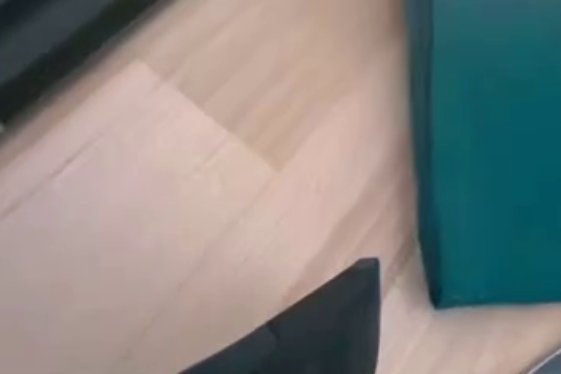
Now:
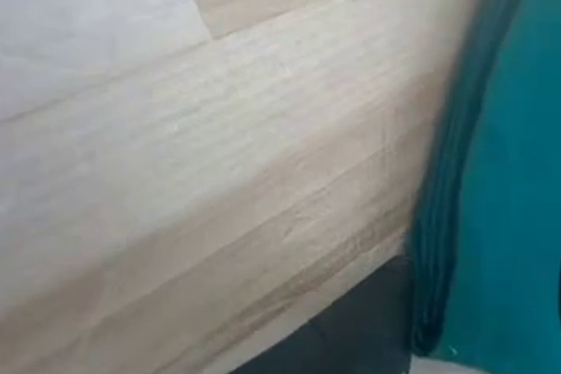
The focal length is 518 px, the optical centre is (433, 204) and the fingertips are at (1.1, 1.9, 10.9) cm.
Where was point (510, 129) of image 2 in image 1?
[459, 135]
